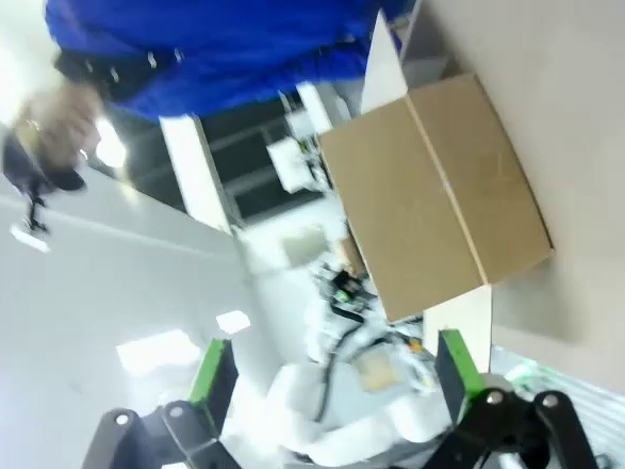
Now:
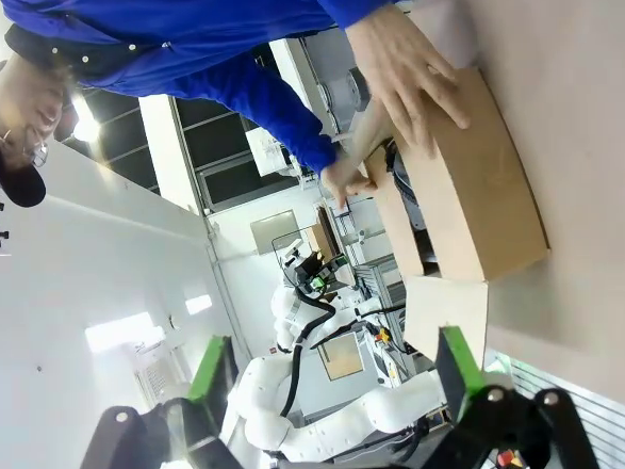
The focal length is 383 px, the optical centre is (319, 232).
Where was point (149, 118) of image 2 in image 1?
[175, 140]
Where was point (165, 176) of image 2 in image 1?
[194, 196]
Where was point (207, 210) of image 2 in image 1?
[236, 227]
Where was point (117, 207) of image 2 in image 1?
[147, 228]
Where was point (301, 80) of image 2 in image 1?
[319, 95]
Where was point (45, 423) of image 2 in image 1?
[79, 440]
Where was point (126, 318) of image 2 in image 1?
[159, 336]
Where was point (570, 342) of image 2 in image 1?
[580, 341]
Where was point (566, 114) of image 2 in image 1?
[555, 113]
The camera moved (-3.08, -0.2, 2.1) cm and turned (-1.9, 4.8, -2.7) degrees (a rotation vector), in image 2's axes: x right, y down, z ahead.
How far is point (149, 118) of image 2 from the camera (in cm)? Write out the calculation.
Same point in image 1: (175, 140)
Lens distortion: too large to triangulate
Estimated depth ≈ 535.7 cm
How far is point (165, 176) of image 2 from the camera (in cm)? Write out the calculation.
Same point in image 1: (194, 196)
Lens distortion: too large to triangulate
Estimated depth ≈ 534.4 cm
